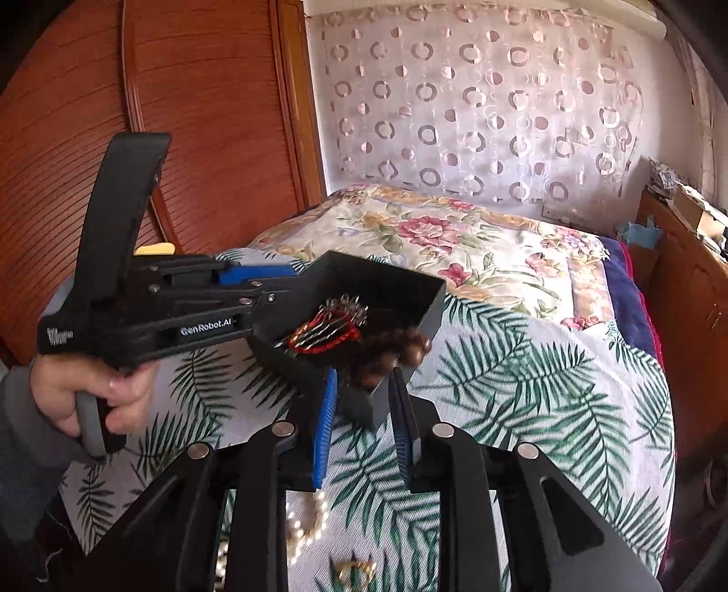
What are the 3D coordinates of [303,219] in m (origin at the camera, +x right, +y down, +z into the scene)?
(-0.250, -0.370, 1.119)

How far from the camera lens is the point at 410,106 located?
1550mm

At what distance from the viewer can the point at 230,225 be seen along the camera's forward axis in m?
0.996

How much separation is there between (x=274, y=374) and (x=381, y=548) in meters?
0.173

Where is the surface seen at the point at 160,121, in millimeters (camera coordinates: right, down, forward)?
(-646, -593, 567)

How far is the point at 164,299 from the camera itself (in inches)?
4.46

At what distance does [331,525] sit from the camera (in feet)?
0.462

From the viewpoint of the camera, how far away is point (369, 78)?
4.942 feet

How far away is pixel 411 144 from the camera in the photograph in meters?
1.739

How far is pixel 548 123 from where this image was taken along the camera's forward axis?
117.7cm

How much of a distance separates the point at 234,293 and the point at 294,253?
788 millimetres

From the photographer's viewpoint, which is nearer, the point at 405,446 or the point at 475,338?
the point at 405,446

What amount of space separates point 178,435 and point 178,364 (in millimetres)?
93

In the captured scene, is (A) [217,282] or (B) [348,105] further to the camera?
(B) [348,105]

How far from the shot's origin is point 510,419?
7.20 inches

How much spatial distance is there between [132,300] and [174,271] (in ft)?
0.201

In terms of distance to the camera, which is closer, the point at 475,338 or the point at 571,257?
the point at 475,338

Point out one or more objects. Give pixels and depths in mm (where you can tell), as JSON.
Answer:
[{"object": "black box", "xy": [428, 296]}, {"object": "pearl strand", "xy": [309, 540]}, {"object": "palm-leaf bedspread", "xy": [546, 410], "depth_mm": 181}]
